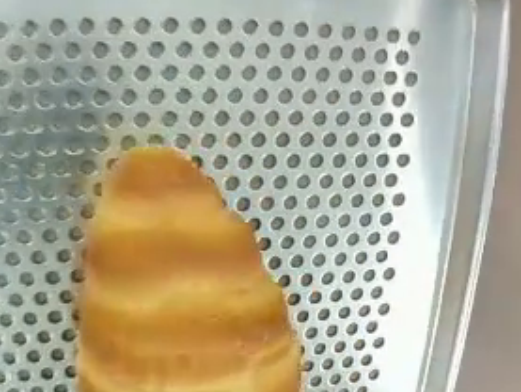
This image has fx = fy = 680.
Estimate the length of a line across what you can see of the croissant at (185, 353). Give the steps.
Physical span ≈ 6.6 cm
Opposite edges: (76, 353), (301, 353)
Apparent span = 301 - 76 = 225 px
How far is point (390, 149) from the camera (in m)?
0.217
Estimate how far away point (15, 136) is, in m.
0.195
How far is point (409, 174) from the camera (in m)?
0.222
